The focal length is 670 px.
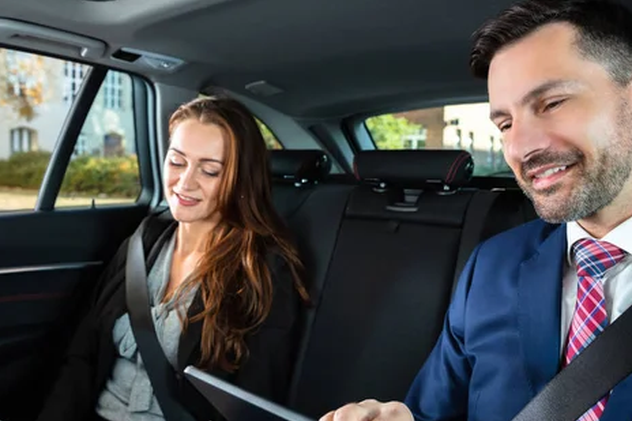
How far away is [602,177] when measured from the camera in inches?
44.3

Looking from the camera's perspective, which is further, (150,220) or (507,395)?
(150,220)

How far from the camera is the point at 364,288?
203cm

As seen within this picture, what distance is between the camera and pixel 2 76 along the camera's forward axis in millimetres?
2596

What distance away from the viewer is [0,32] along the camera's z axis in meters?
1.97

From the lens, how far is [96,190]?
271 cm

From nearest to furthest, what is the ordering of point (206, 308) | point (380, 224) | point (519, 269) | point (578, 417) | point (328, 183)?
1. point (578, 417)
2. point (519, 269)
3. point (206, 308)
4. point (380, 224)
5. point (328, 183)

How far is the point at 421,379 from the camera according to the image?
4.73 feet

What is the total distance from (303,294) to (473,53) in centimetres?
92

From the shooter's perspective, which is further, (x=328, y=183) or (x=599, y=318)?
(x=328, y=183)

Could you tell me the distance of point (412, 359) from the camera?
6.18ft

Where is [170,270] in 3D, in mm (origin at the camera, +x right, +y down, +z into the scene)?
(-436, 180, 2000)

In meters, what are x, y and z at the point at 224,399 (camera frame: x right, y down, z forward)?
(-0.11, 0.23, 0.81)

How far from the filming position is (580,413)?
43.0 inches

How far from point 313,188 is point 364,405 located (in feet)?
4.50

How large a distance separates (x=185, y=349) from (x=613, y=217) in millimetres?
1101

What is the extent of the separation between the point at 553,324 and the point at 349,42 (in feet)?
4.62

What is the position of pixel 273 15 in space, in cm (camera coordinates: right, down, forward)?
(-13, -60, 204)

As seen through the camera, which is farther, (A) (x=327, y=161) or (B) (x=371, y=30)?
(A) (x=327, y=161)

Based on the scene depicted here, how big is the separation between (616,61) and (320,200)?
1.27 m

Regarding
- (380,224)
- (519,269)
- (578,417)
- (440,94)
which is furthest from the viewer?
(440,94)

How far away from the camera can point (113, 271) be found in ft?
6.84

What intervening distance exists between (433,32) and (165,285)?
1175 millimetres
